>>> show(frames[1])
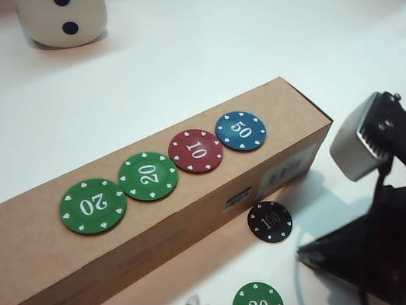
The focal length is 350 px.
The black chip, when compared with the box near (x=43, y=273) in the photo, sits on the right.
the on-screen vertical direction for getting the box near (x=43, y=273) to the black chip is up
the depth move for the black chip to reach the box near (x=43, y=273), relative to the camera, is closer
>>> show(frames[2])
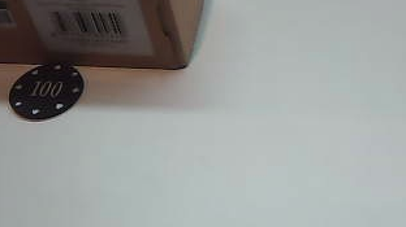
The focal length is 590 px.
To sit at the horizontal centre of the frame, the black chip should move right.
